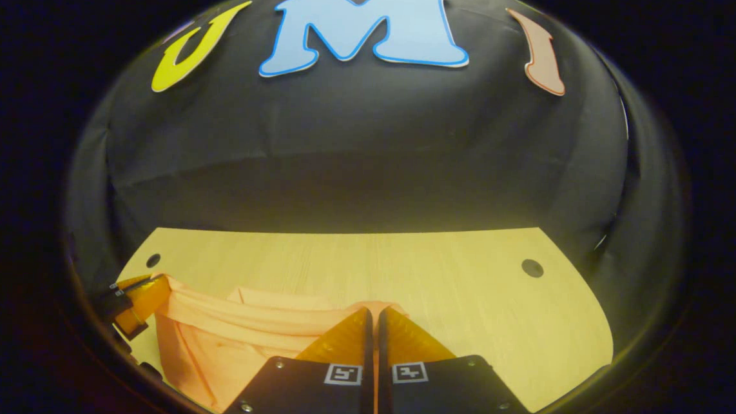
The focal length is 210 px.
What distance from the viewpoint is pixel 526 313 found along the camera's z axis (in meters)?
0.205

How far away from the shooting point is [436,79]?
0.269 meters

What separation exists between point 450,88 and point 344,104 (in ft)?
0.601

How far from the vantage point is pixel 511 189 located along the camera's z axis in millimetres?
363

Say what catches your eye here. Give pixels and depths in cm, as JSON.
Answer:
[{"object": "shirt", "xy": [231, 332], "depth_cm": 16.2}]

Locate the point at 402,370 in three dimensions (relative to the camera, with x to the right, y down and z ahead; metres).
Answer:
(0.013, 0.073, 0.056)

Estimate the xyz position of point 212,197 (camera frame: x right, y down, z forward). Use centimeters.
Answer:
(-33.7, -3.2, 35.2)

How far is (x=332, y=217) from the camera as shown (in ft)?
1.264

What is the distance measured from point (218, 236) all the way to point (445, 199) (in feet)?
1.578

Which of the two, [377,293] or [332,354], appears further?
[377,293]

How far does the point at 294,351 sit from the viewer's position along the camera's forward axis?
15.6 centimetres

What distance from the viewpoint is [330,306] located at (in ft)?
0.800

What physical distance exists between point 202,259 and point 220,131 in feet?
0.923

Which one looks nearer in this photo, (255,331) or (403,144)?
(255,331)

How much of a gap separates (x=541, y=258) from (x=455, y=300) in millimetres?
245

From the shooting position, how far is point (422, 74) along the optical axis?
0.265 m

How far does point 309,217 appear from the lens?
0.383 metres

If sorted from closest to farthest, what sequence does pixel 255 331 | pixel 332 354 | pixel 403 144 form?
pixel 332 354
pixel 255 331
pixel 403 144
